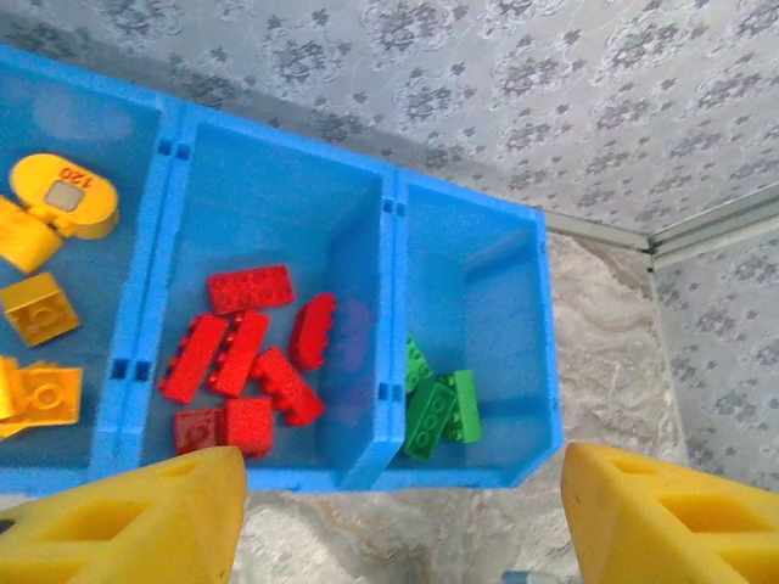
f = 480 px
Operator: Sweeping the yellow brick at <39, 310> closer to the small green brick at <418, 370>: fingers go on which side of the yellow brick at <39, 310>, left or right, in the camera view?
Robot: left
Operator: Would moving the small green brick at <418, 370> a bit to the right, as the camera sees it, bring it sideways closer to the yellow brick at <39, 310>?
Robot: no
